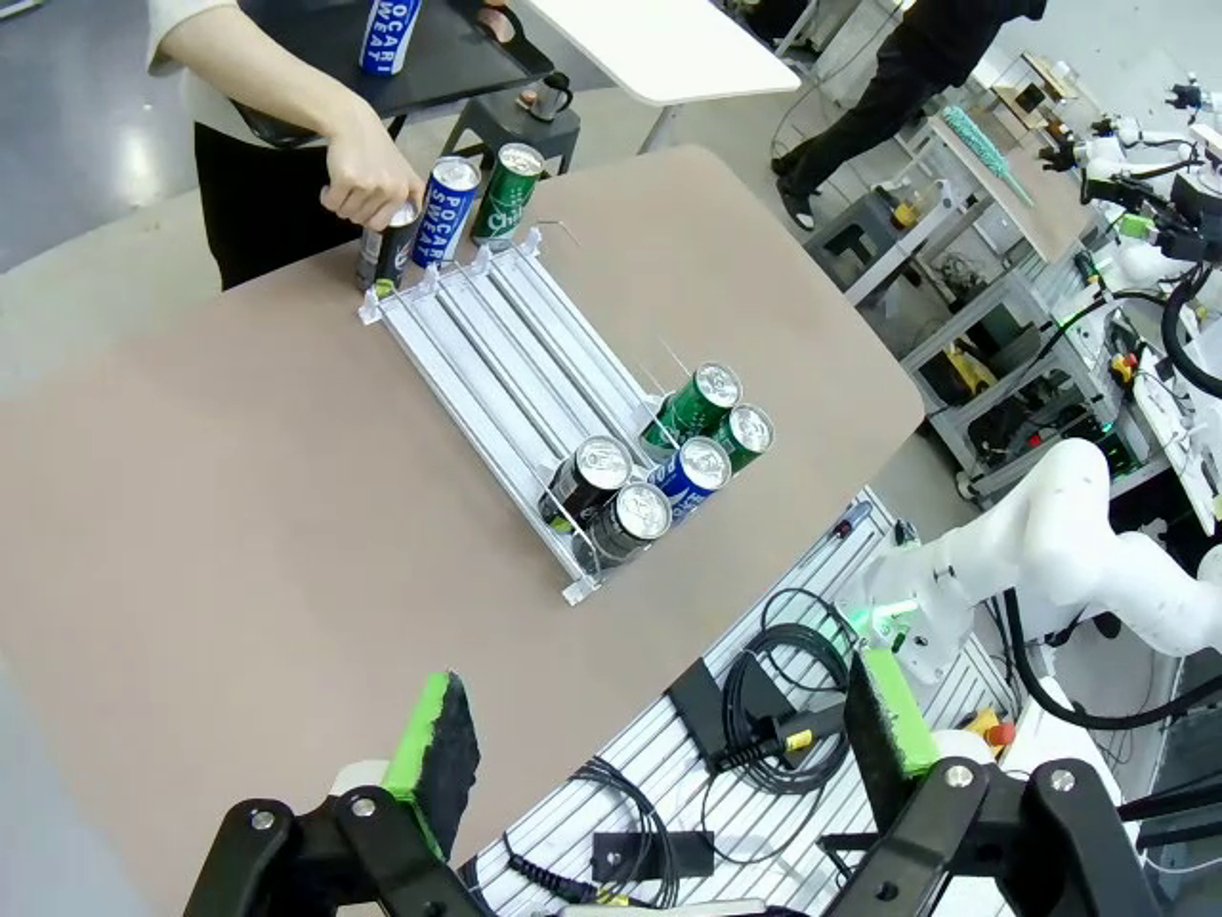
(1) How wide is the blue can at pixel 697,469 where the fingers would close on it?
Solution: 4.7 cm.
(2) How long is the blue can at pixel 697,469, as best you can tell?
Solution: 6.6 cm.
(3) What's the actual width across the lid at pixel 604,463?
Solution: 4.9 cm.
